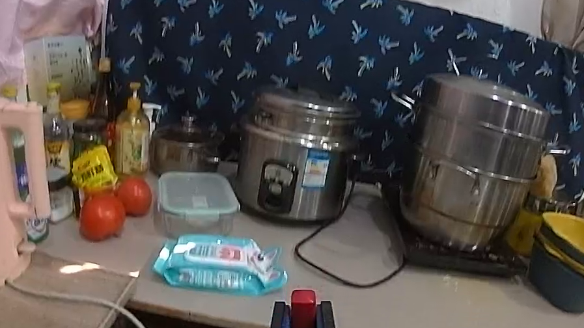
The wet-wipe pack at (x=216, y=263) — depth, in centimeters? Measured from the camera, the wet-wipe pack at (x=216, y=263) is 59.1cm away.
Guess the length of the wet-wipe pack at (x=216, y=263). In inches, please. A ruler laid along the wet-wipe pack at (x=216, y=263) would read about 8.0in.
